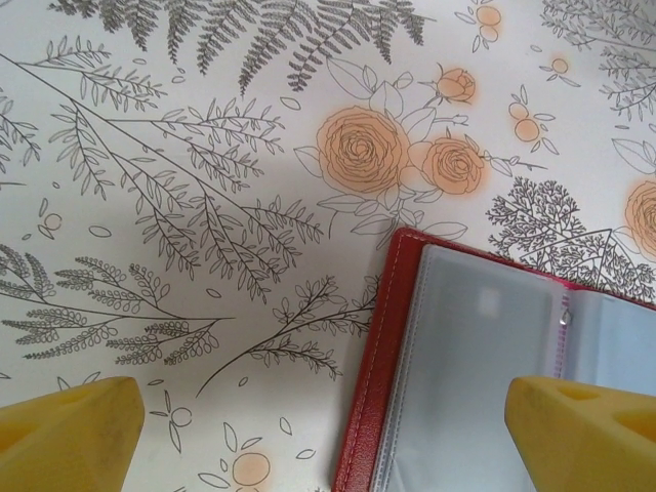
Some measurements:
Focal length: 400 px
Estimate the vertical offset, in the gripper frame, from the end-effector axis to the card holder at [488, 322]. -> 28 mm down
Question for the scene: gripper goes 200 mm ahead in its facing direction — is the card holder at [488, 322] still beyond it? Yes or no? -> no
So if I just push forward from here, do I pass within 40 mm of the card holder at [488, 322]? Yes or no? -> no
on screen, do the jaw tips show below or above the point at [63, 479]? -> above
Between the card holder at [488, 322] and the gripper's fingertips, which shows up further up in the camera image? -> the card holder at [488, 322]
